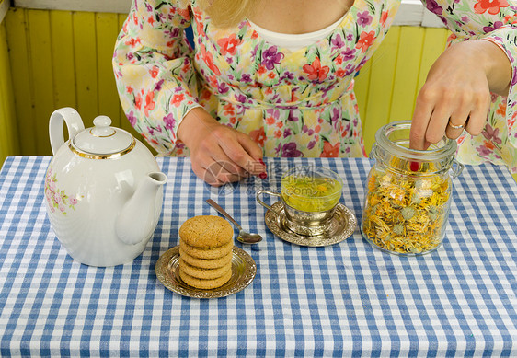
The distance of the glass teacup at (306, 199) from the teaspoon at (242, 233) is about 0.1 m.
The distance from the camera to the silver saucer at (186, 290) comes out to 1.3 m.
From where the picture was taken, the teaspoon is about 1.4 m away.
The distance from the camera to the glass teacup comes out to 1.4 m.
